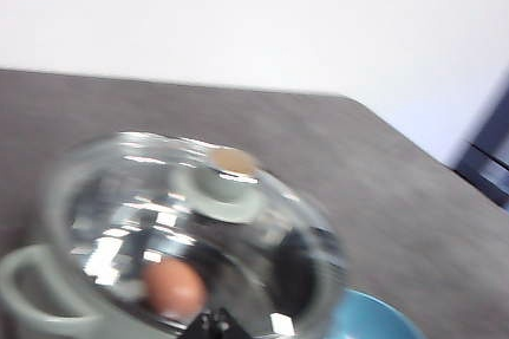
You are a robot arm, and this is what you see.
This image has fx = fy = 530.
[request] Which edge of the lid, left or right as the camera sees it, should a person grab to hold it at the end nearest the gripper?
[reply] Right.
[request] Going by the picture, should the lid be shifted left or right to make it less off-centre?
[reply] Right.
